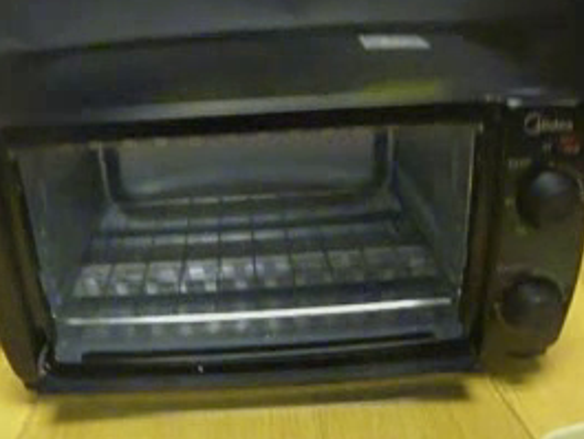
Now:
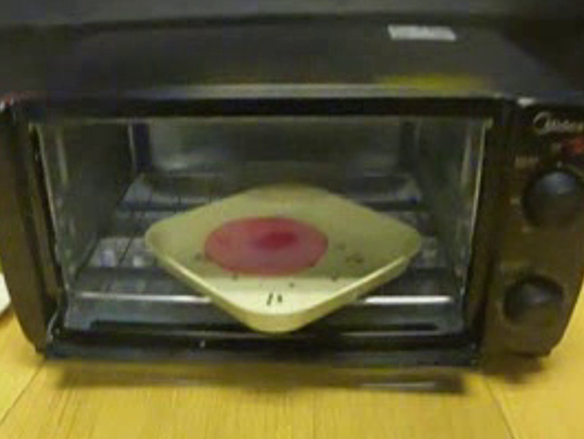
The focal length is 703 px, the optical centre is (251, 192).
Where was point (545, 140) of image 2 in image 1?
[536, 140]
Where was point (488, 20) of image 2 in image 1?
[449, 27]
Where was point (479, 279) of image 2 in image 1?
[476, 283]
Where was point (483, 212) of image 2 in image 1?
[477, 216]
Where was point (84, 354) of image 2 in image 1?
[78, 386]
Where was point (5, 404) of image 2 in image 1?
out of view
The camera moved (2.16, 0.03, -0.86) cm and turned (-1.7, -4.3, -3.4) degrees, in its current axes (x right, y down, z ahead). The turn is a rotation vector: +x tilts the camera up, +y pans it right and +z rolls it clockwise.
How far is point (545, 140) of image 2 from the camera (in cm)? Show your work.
Same point in image 1: (536, 140)
Lens distortion: too large to triangulate
Depth by eye: about 33.3 cm
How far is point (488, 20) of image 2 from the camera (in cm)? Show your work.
Same point in image 1: (449, 27)
Lens distortion: too large to triangulate
Depth by eye: about 68.4 cm
